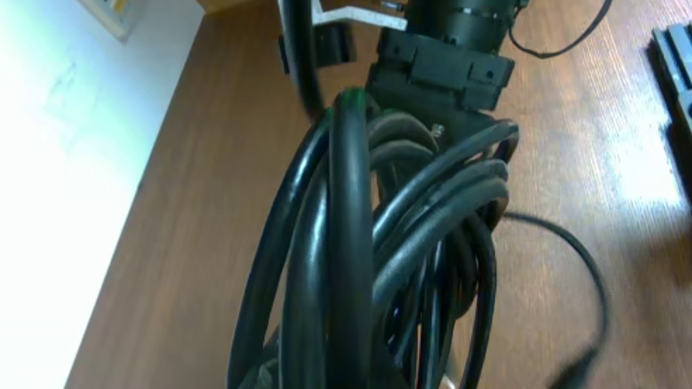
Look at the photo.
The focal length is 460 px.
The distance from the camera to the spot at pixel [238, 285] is 0.570 m.
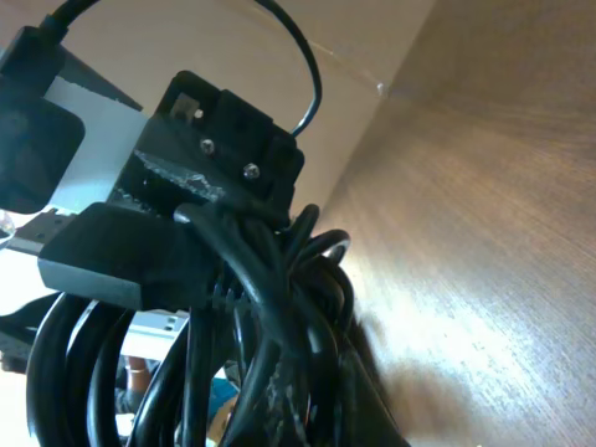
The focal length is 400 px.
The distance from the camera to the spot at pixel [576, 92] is 0.343 m.
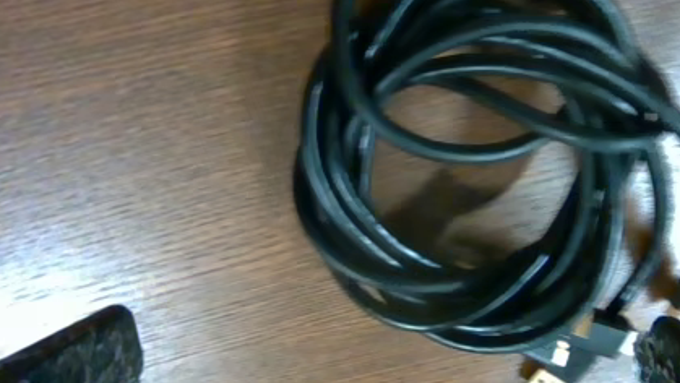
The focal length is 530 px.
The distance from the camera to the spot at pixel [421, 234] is 0.185 m.
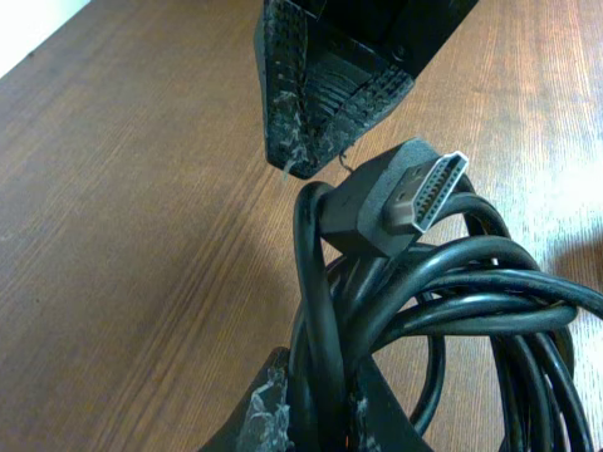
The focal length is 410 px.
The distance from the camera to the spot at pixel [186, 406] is 0.280 m.
